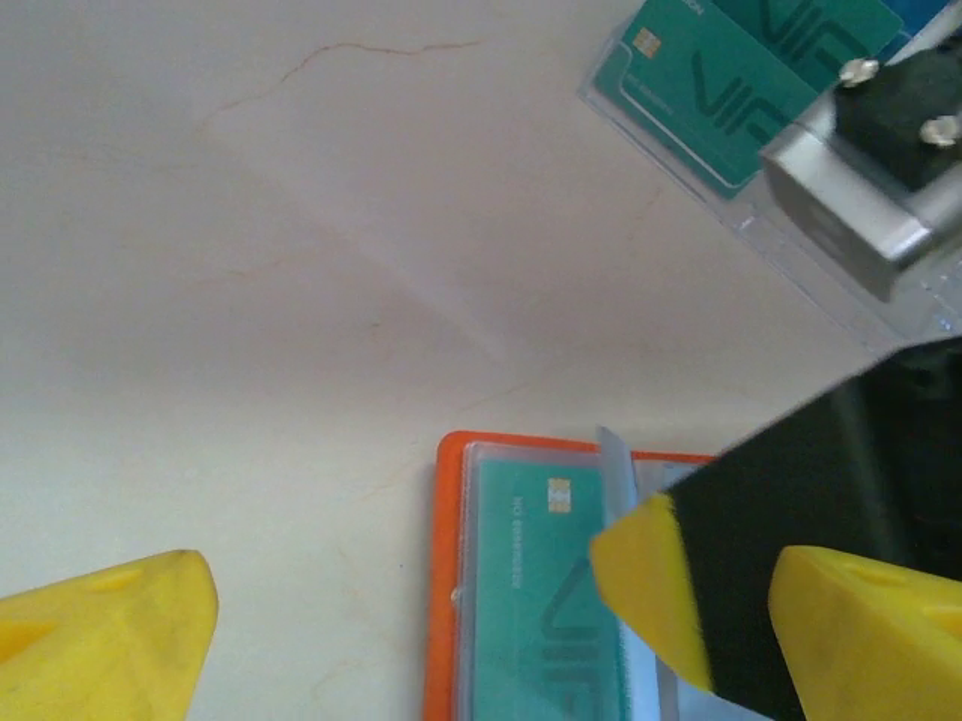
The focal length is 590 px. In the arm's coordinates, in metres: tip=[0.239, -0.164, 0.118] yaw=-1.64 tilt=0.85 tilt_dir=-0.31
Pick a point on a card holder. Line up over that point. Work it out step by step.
Card holder: at (447, 586)
Where the gripper would land: (405, 583)
Offset right in the picture: about 0.012 m
Offset up in the picture: about -0.001 m
Picture right, in the arm's axes = (cos(yaw), sin(yaw)) = (cos(-1.64), sin(-1.64)) = (-0.069, -0.998)
Picture up, in the arm's axes = (-sin(yaw), cos(yaw)) = (0.998, -0.069)
Move = offset right * picture right + offset up * picture up = 0.012 * (-0.069, -0.998) + (-0.001) * (0.998, -0.069) = (-0.002, -0.012) m
New position = tip + move = (0.239, -0.164) + (-0.002, -0.012) = (0.237, -0.176) m
Distance to move = sqrt((-0.002)^2 + (-0.012)^2) = 0.012 m
Already lined up (within 0.02 m)? 0.012 < 0.02, so yes
